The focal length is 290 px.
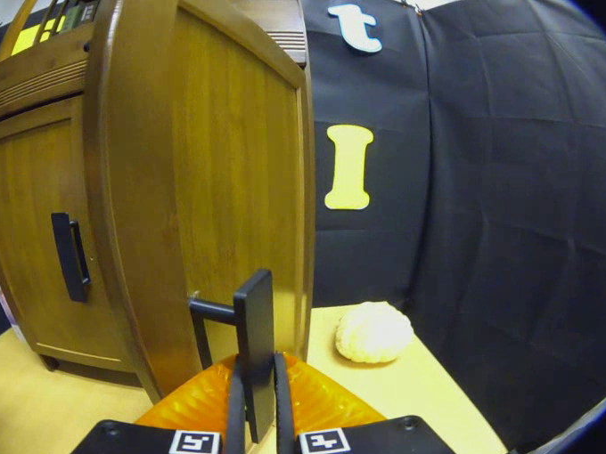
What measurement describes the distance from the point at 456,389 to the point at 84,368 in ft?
2.859

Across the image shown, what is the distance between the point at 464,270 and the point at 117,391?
115.7 cm

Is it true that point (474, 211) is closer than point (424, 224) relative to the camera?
Yes

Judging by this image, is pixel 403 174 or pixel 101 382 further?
pixel 403 174

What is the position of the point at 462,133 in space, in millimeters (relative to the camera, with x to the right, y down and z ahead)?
(616, -392, 912)

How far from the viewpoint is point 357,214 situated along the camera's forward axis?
1088 millimetres

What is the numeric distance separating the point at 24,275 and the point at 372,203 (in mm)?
1093

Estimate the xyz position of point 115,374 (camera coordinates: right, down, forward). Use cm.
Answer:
(-40.7, 38.7, 46.3)

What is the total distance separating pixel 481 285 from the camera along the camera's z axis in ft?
2.880

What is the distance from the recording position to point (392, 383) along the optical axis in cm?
54.2

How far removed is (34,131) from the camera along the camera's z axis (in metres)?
0.248

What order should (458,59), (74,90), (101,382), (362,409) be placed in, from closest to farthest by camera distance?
(362,409), (74,90), (101,382), (458,59)

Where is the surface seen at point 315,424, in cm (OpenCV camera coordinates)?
(0.8, 7.5, 7.5)

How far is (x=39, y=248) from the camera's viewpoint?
0.971ft

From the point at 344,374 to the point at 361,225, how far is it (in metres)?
0.665

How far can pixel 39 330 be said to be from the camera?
338 millimetres

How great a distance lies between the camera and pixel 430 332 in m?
1.100

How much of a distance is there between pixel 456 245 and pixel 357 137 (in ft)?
1.946

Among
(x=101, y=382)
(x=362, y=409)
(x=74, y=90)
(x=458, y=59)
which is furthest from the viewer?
(x=458, y=59)

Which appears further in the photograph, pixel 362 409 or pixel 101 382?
pixel 101 382

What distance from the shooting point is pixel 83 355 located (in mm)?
369

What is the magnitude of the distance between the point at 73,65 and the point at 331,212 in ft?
3.087

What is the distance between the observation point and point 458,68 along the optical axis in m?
0.841
